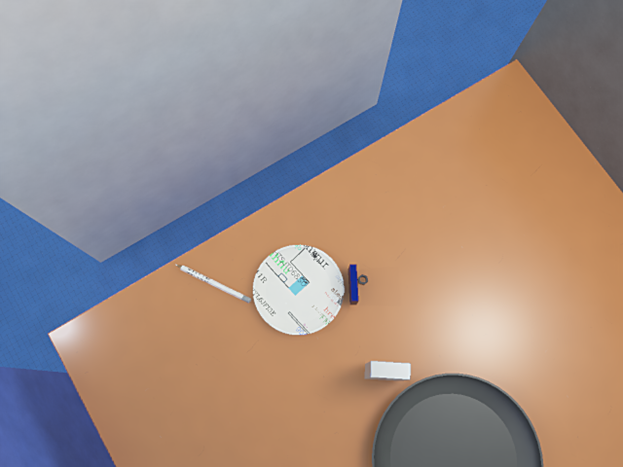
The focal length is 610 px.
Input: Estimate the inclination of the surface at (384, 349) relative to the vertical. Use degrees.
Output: 90
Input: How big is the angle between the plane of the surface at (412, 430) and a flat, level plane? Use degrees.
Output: 0
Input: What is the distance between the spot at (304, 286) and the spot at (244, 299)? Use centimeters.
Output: 10.3
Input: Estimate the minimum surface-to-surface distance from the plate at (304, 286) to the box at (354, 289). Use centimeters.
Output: 0.9
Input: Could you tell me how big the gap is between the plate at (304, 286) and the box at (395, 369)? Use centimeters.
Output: 8.9
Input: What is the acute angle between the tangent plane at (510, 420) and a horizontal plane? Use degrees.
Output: 28
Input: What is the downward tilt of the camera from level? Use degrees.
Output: 75
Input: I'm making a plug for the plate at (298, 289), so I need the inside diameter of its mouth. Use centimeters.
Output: 14.8
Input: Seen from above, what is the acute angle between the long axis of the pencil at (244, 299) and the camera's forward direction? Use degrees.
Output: 66
